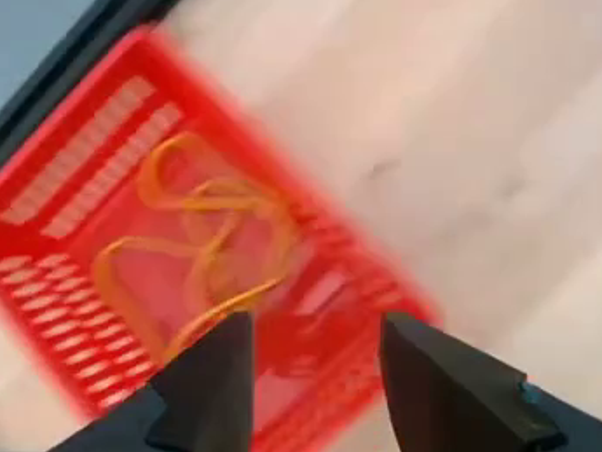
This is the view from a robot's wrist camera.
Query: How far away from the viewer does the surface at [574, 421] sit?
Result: Approximately 6.5 centimetres
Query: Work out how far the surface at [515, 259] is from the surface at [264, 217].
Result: Approximately 10.3 centimetres
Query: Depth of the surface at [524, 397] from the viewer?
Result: Approximately 7.2 centimetres
